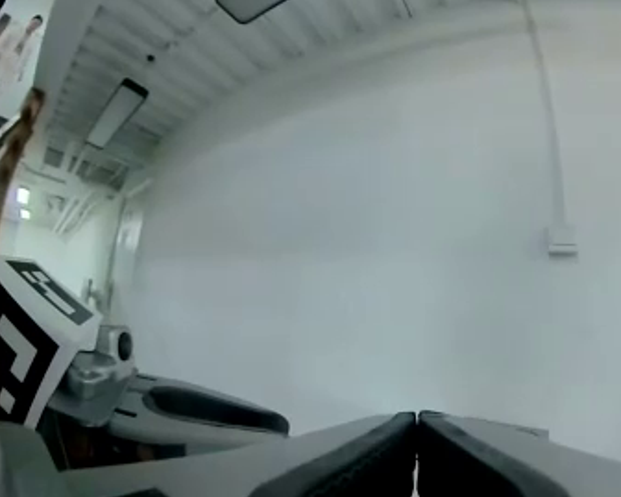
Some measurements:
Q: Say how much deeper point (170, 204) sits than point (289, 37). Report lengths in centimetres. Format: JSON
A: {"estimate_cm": 56.8}
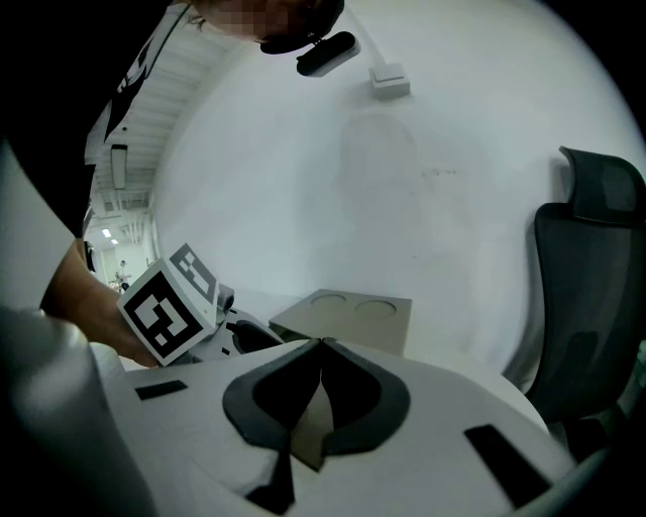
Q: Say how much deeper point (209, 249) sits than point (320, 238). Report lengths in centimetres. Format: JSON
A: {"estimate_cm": 31.4}
